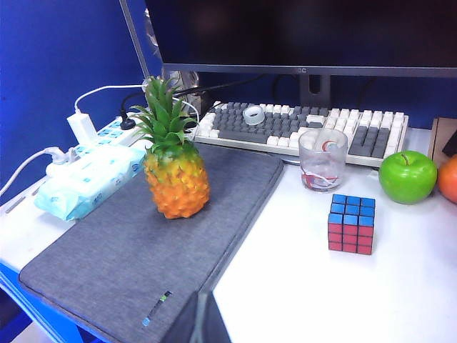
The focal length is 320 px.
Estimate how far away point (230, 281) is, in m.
0.46
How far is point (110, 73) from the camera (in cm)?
88.5
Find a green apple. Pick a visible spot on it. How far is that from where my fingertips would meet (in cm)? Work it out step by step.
Where the fingertips would meet: pixel (202, 296), depth ≈ 9.6 cm
Green apple: pixel (408, 173), depth ≈ 49.1 cm
Ahead = object depth − fingertip depth = 49.1 − 9.6 = 39.5 cm
Right of the fingertips ≈ 27.4 cm
Down from the fingertips ≈ -3.3 cm
Straight-line distance = √(ahead² + right² + down²) = √(39.5² + 27.4² + (-3.3)²) = 48.2 cm
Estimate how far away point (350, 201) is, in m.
0.47
